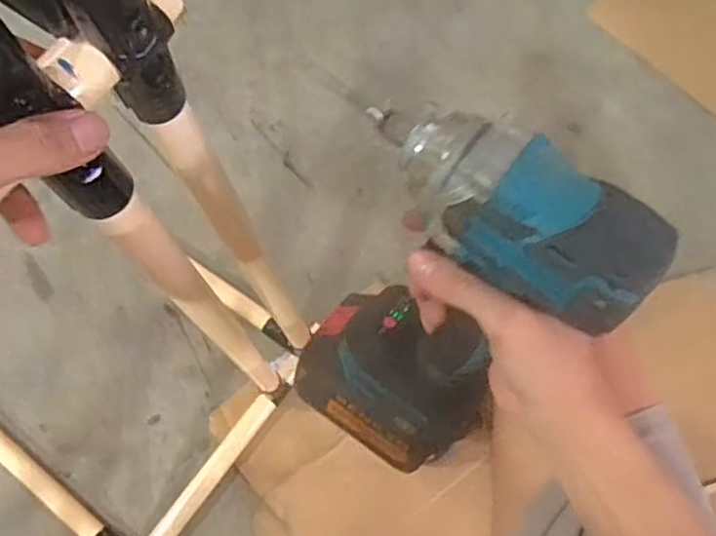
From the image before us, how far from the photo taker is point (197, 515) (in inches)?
34.17

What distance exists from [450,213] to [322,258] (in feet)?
2.175

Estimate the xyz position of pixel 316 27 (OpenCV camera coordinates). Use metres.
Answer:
(-0.067, -0.391, 1.122)

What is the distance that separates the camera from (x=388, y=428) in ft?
1.472

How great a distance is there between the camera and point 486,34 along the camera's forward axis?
3.649 ft

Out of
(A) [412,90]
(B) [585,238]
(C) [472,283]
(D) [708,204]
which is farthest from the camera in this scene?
(A) [412,90]

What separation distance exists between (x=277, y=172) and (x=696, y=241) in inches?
24.21

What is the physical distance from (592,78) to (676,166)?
18.2 centimetres

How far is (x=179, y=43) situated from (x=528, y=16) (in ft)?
1.842

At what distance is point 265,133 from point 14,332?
0.466 metres

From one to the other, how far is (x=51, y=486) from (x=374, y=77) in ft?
2.462

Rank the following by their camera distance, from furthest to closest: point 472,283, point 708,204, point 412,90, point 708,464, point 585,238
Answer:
point 412,90 > point 708,204 > point 708,464 > point 472,283 > point 585,238

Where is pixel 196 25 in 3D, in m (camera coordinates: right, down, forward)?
(-0.258, -0.387, 1.100)

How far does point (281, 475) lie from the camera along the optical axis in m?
0.892

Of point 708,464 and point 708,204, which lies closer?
point 708,464

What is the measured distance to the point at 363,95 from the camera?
1.088 metres

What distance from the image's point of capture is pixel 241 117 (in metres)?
1.071

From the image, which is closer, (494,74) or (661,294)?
(661,294)

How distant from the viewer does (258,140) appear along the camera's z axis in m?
1.040

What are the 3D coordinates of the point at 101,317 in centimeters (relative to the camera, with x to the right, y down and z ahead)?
(-36.2, 7.0, 97.5)

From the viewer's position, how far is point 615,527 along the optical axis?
35.5cm

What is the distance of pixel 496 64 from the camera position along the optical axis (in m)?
1.090

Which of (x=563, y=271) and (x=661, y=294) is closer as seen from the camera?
(x=563, y=271)
